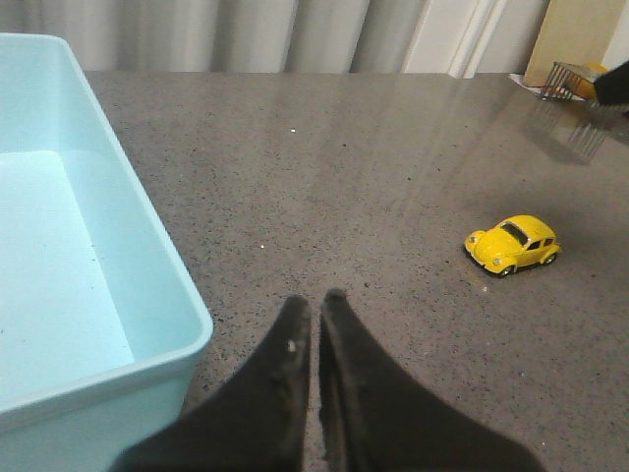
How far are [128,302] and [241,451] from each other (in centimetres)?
24.7

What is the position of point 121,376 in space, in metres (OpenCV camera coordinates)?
(-0.068, 0.056, 0.172)

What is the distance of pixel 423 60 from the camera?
0.84 metres

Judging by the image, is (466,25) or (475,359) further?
(466,25)

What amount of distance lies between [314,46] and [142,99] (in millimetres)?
285

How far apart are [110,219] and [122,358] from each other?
0.266ft

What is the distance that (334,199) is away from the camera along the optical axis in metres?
0.48

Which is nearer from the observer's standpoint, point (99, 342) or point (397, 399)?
point (397, 399)

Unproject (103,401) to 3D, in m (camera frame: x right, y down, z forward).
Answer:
(-0.078, 0.068, 0.180)

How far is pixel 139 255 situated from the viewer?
251 millimetres

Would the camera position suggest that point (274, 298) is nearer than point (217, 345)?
No

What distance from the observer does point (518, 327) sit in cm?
40.8

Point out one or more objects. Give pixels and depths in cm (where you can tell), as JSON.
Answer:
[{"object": "beige board", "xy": [576, 34], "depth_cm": 93.1}, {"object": "wire rack", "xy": [570, 80]}]

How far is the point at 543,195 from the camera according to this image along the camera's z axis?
62.8 centimetres

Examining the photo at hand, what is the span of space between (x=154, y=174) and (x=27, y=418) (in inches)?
11.56

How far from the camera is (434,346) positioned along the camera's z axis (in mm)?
365

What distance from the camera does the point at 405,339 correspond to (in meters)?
0.36

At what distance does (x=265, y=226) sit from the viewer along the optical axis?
0.42 meters
